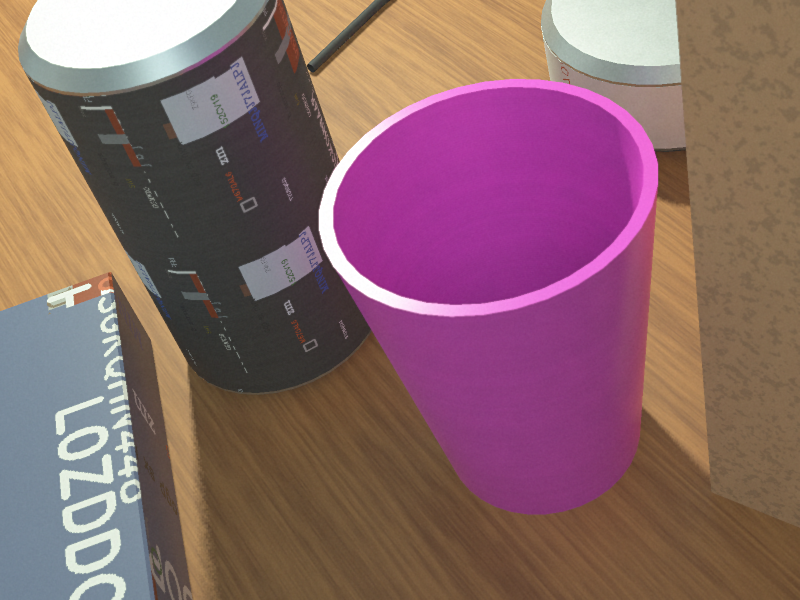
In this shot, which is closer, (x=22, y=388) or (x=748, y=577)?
(x=748, y=577)

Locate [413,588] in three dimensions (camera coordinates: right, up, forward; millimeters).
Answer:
(3, -73, 305)

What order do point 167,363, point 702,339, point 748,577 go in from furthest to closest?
1. point 167,363
2. point 748,577
3. point 702,339

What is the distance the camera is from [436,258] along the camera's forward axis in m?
0.311

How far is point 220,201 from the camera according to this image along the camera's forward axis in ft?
0.987

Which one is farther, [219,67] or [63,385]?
[63,385]

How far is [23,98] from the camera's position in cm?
50.3

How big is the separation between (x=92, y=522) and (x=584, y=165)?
0.492 ft

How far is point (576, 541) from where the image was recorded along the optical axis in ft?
0.995

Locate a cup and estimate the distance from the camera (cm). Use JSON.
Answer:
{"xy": [499, 233], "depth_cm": 31.3}

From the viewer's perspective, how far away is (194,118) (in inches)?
11.13

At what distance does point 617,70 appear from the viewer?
373 millimetres

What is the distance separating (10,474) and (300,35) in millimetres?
238

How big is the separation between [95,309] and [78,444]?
1.96 inches

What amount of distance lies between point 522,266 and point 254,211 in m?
0.073

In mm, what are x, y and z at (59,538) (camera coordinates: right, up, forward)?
(-85, -59, 298)

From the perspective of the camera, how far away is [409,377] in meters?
0.276

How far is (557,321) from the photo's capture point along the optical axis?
24.4 centimetres
